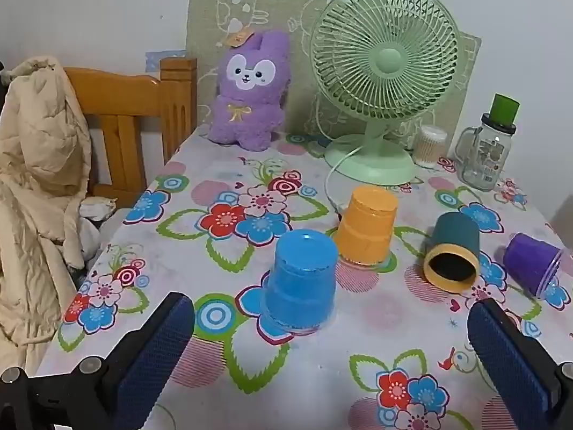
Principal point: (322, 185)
Q: Tell me the coordinates of the green lid in the camera's frame of reference, where the axes are x right, y down, z forward, in millimeters.
A: (332, -169, 539)
Q: Give me the signed offset of the purple plush toy from the camera along each of the axes x right, y down, z forward, in millimeters.
A: (-135, -184, 545)
Q: Identify the green fan and give its position relative to the camera as x, y, z in millimeters, using the axes x right, y down, z forward.
A: (74, -166, 427)
